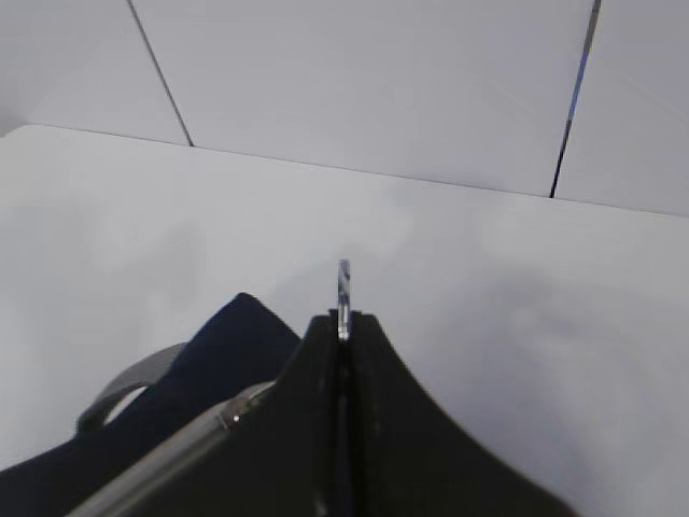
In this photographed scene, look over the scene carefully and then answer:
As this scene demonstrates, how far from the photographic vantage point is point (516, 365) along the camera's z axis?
39.4cm

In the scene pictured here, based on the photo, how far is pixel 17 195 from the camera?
613mm

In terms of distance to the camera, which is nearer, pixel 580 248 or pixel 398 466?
pixel 398 466

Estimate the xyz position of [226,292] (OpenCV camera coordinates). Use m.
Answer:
(-0.109, 0.048, 0.477)

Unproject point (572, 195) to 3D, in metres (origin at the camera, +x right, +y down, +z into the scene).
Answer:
(0.208, -0.040, 0.491)

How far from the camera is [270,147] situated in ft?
1.914

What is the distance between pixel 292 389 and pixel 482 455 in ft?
0.103

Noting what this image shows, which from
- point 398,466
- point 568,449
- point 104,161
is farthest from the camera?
point 104,161

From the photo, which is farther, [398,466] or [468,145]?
[468,145]

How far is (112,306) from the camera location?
1.589 ft

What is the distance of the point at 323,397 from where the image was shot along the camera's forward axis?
83 millimetres

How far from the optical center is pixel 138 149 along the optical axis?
2.096 ft

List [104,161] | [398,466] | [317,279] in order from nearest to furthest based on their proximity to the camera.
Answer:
1. [398,466]
2. [317,279]
3. [104,161]

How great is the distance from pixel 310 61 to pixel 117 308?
0.929 ft

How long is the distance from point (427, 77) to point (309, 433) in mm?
416

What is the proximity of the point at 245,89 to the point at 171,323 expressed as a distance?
0.239 meters

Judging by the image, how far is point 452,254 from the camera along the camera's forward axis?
46.9 cm

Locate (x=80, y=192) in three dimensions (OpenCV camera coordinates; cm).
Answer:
(-30.1, -5.2, 60.0)

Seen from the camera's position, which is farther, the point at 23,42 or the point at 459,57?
the point at 23,42

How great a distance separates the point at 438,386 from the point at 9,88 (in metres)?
0.632

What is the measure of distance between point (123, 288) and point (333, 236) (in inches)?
7.97

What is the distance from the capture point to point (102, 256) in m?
0.528

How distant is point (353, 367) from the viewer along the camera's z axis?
9.7cm
